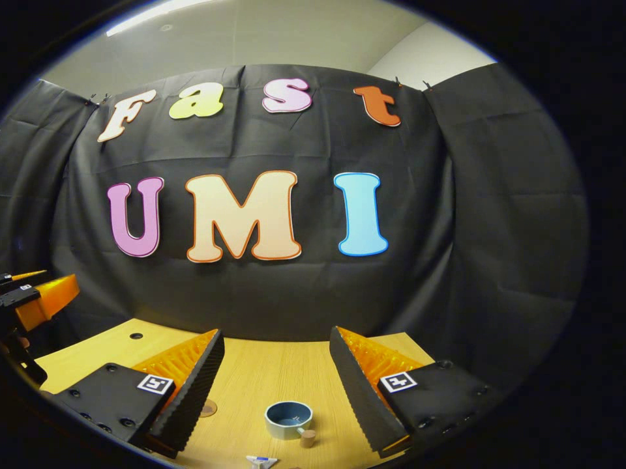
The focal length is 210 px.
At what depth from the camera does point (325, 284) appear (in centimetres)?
66.9

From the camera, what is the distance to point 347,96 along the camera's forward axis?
2.520ft

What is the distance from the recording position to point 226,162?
607mm

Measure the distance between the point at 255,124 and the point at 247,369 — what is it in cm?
92.0

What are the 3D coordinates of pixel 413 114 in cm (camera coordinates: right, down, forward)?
(56.0, -70.3, 82.8)

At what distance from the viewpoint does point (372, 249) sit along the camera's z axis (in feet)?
2.29

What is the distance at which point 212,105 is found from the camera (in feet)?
1.98

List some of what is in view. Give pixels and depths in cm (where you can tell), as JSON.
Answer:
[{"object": "blue-grey cup", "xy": [288, 419]}, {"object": "round brown coaster", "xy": [208, 408]}, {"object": "wooden desktop", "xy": [259, 378], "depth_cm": 42.3}]

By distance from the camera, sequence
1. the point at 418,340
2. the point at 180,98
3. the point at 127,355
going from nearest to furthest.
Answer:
the point at 127,355
the point at 180,98
the point at 418,340

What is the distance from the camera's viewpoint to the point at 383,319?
712mm

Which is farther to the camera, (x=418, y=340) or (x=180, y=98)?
(x=418, y=340)

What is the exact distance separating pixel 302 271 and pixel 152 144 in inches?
29.98

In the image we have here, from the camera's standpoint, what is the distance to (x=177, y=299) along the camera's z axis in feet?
1.91

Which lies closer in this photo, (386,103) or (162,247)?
(162,247)

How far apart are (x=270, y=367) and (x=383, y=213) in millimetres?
682

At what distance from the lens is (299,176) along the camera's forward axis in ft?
2.22

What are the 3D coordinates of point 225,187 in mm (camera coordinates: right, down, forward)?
(-270, -169, 600)

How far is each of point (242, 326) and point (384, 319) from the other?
525mm
